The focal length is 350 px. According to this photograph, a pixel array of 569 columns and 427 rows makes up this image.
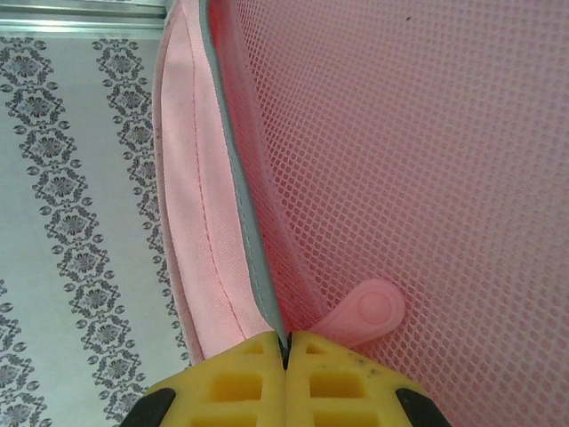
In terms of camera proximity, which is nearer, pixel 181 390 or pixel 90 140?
pixel 181 390

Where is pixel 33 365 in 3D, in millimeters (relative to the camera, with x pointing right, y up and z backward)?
(-362, -213, -499)

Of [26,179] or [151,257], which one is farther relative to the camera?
[151,257]

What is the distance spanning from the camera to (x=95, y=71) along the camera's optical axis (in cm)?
55.5

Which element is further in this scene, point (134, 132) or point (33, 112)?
point (134, 132)

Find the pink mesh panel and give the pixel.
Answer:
(418, 151)

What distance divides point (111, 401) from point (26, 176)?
370 mm

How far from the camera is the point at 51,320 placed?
513mm

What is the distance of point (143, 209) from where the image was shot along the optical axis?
58.9 cm

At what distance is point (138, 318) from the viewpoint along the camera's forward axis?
57.7 cm

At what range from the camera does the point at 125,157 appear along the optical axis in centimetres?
57.6

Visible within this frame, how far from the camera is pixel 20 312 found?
0.494 metres

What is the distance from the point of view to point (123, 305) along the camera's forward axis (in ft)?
1.856

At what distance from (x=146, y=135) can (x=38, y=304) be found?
307 mm

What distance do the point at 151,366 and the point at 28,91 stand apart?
46.8 centimetres

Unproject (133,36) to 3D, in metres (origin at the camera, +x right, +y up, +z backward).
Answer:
(-0.253, 0.304, -0.581)

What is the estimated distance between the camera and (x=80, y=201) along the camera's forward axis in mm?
539

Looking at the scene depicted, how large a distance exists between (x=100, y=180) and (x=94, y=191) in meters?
0.021
